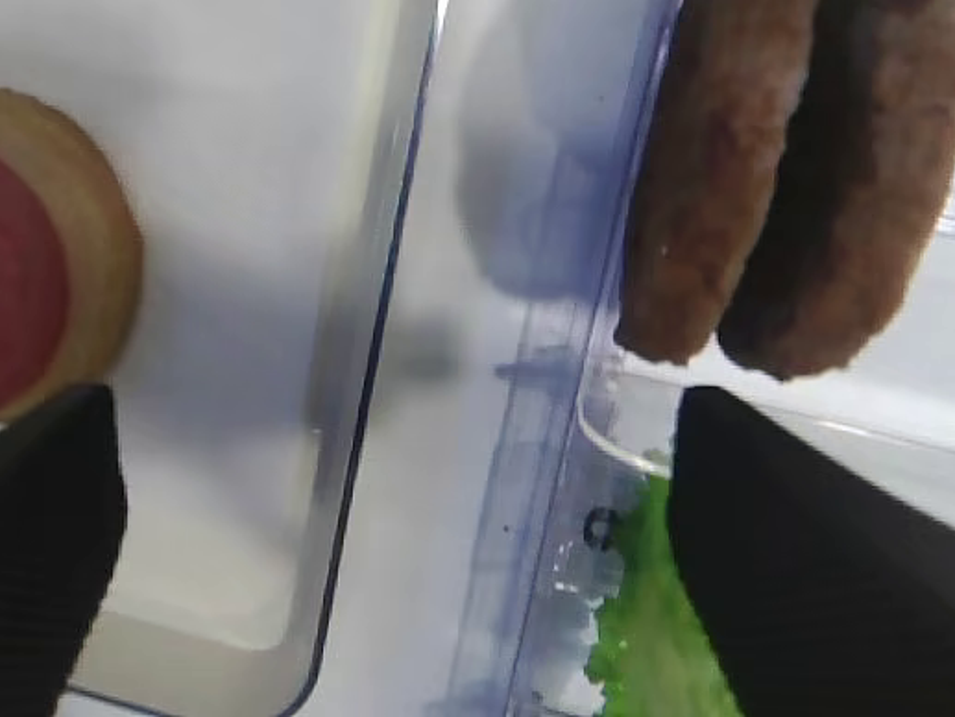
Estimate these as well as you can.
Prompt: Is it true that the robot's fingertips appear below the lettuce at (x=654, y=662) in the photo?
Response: No.

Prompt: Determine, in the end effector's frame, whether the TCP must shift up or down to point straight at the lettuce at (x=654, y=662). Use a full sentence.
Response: In gripper coordinates, the vertical direction toward the lettuce at (x=654, y=662) is down.

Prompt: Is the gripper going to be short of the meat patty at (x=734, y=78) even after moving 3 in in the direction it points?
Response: No.

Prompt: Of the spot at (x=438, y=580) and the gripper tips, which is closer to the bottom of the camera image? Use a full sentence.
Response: The spot at (x=438, y=580) is nearer the bottom of the camera image than the gripper tips.

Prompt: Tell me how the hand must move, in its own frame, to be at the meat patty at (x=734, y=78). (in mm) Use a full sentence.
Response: Measured from the fingertips in gripper coordinates, the meat patty at (x=734, y=78) lies 52 mm right, 41 mm up and 35 mm forward.

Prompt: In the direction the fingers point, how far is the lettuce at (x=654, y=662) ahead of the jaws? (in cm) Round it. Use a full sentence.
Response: For the fingertips to be even with the lettuce at (x=654, y=662), the arm must advance 6 cm.

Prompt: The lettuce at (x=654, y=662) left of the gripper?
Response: No.

